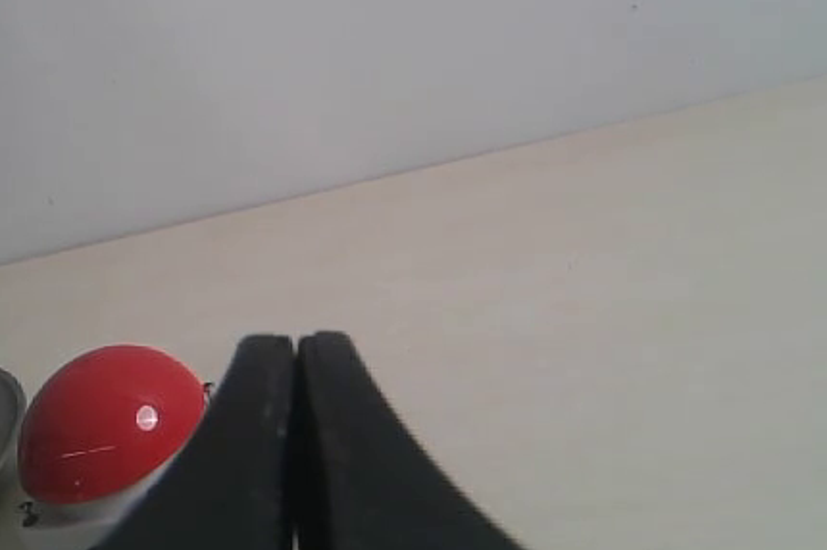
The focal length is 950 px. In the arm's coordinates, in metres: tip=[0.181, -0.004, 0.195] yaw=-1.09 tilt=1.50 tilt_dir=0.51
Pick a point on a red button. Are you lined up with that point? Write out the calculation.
Red button: at (110, 425)
Going straight down, the gripper lands: below the image
Error right in the image ≈ -0.140 m
Error up in the image ≈ 0.242 m
Image right, in the arm's axes = (cos(yaw), sin(yaw)) = (cos(-1.09), sin(-1.09)) = (0.462, -0.887)
Image up, in the arm's axes = (-sin(yaw), cos(yaw)) = (0.887, 0.462)
Move = error right * image right + error up * image up = -0.140 * (0.462, -0.887) + 0.242 * (0.887, 0.462) = (0.150, 0.236) m
Target = tip + move = (0.181, -0.004) + (0.150, 0.236) = (0.331, 0.232) m
Length of the move = sqrt(0.150^2 + 0.236^2) = 0.280 m
Lined up (within 0.02 m)? 0.280 >= 0.02, so no
